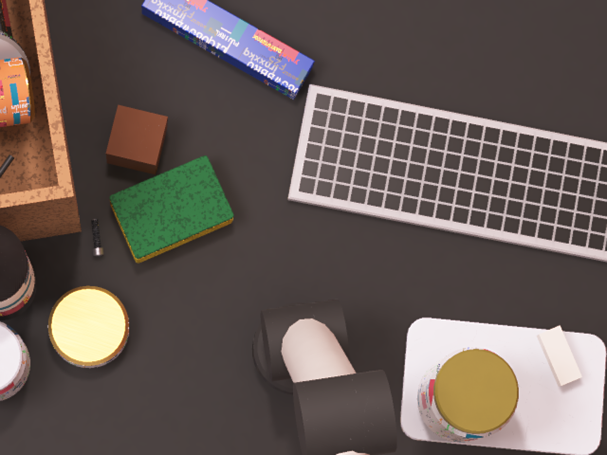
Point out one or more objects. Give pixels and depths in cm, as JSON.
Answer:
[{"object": "jar", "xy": [468, 394], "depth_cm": 176.9}, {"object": "keyboard", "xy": [452, 172], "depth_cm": 212.5}]

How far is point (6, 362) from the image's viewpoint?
197.7 centimetres

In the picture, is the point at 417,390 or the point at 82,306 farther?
the point at 82,306

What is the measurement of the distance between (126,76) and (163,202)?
15.7 centimetres

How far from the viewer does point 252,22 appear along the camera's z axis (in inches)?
84.73

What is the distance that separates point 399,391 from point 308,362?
0.996 feet

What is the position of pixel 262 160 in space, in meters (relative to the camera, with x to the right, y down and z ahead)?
(-0.045, -0.073, 2.128)

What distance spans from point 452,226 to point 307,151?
0.178 m

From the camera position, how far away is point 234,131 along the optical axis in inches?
83.90

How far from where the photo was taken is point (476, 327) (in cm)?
188.5

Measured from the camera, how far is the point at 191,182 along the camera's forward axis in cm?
207.9

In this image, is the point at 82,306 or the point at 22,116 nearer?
the point at 22,116

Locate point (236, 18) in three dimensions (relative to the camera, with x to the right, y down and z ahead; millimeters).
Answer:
(-73, -228, 2116)

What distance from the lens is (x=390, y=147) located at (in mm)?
2124

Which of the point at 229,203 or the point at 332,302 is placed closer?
the point at 332,302

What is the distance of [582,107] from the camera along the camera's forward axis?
2.166 metres

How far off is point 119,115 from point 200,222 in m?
0.143

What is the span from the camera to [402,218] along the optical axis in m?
2.116
